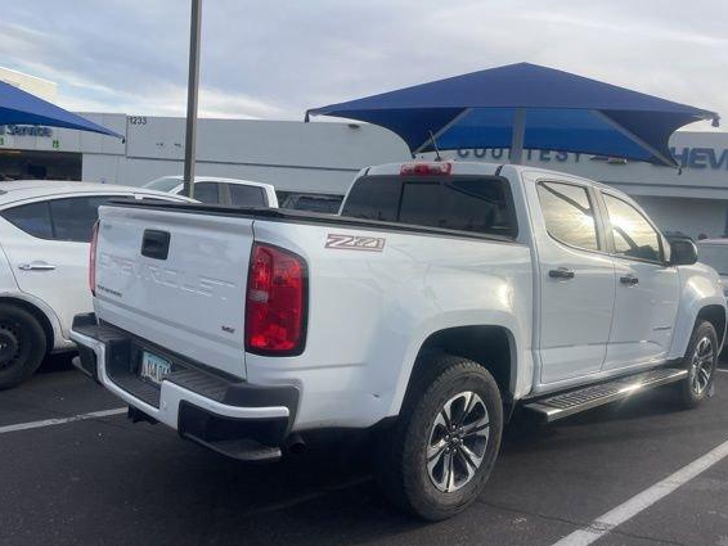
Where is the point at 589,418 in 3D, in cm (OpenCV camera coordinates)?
(186, 120, 637)

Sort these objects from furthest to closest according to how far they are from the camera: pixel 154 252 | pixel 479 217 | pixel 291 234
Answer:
pixel 479 217, pixel 154 252, pixel 291 234

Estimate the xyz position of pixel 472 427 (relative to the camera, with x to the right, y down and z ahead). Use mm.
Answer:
(591, 839, 4209)

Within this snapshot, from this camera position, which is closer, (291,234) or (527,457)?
(291,234)

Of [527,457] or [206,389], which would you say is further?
[527,457]

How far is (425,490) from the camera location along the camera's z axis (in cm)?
393

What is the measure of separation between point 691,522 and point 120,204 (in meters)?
3.68

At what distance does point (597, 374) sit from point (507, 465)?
882mm

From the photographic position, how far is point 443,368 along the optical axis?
397 cm

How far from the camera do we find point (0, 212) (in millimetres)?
6198

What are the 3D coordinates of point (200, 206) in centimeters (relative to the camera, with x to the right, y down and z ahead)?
(-83, -34, 395)

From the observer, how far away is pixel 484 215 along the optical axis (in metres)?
4.92

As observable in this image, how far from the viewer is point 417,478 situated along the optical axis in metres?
3.88

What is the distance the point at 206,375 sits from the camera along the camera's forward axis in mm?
3676

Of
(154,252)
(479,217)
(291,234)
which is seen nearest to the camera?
(291,234)

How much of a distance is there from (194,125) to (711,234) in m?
22.9

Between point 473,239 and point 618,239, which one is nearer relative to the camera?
point 473,239

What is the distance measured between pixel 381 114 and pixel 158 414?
5.84 meters

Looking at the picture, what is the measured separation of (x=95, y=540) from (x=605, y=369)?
3.43 m

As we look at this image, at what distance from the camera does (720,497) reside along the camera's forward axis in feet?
15.3

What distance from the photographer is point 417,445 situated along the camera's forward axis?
3.84m

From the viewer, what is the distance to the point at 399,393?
12.2ft

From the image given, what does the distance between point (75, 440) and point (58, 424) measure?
1.25 feet
